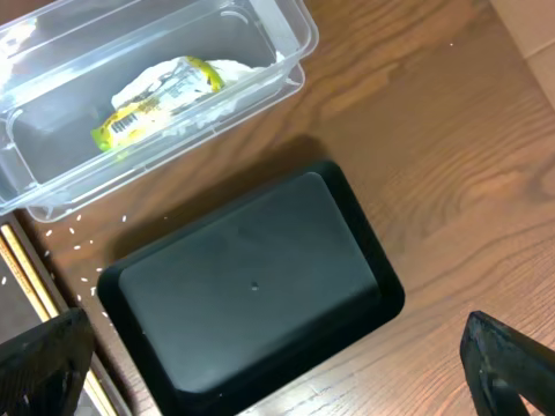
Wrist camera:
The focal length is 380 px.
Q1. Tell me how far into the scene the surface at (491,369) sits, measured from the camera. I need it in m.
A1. 0.08 m

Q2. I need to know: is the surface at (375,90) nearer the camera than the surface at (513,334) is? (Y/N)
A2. N

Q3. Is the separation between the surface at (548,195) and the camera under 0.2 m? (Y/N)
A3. N

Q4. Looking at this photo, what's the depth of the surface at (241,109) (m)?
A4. 0.41 m

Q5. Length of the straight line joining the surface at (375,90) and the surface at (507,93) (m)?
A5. 0.17 m

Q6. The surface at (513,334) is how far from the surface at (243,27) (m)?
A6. 0.42 m

